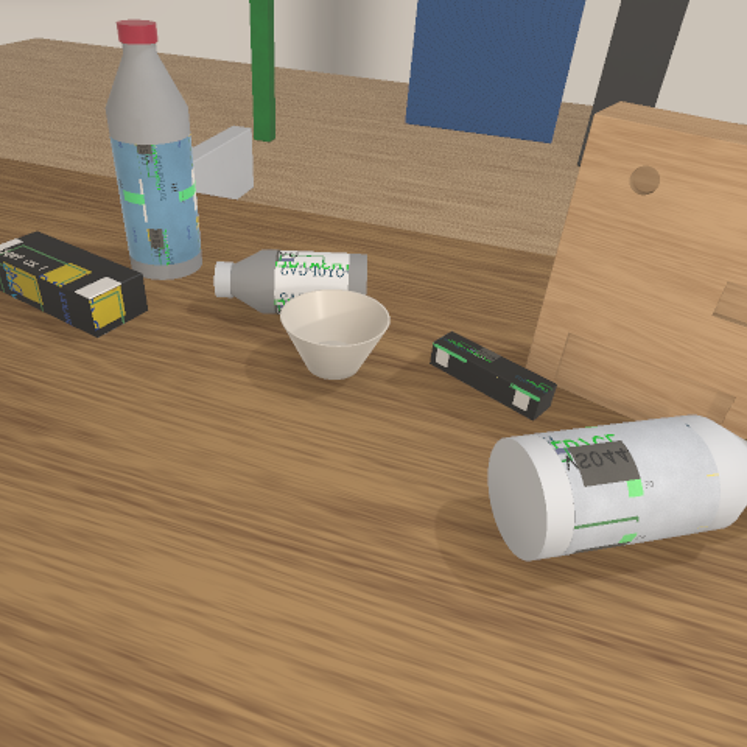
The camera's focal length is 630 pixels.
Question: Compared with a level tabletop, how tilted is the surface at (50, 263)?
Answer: About 0°

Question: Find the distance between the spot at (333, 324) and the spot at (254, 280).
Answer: About 7.5cm

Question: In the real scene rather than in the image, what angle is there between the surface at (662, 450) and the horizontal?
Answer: About 15°

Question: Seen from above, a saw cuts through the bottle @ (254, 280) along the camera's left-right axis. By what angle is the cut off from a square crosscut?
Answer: About 85°

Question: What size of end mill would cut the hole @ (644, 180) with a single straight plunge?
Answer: About 1.7cm

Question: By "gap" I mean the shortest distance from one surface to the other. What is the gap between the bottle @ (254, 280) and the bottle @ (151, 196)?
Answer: About 5.5cm

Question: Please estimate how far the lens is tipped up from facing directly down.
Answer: About 54°

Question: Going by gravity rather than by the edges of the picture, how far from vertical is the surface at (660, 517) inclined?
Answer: About 13°

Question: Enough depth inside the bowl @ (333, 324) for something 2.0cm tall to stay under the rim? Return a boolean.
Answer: True

